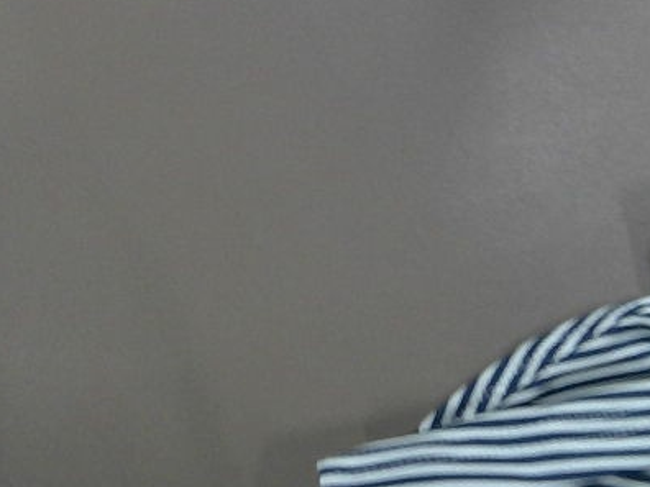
- What's the depth to point column 647, row 164? Report lengths in centimeters.
- 28.7 centimeters
- please estimate depth for point column 578, row 84
Report lengths in centimeters.
- 30.0 centimeters
- Could you estimate how much farther point column 327, row 20 is from the camera than point column 329, row 471? Report lengths in centimeters.
- 7.5 centimeters
- How far back from the lens is point column 301, row 64? Report lengths in centimeters.
- 30.8 centimeters
- In this picture, how far from the camera is point column 276, row 158? Report lengths in centimeters.
- 29.4 centimeters
- Find the distance between point column 276, row 158 and point column 647, row 164. Report lengths in centimeters.
- 13.9 centimeters
- From the viewpoint of this shot, is point column 553, row 38 under 20 centimeters away? Return a boolean.
- false
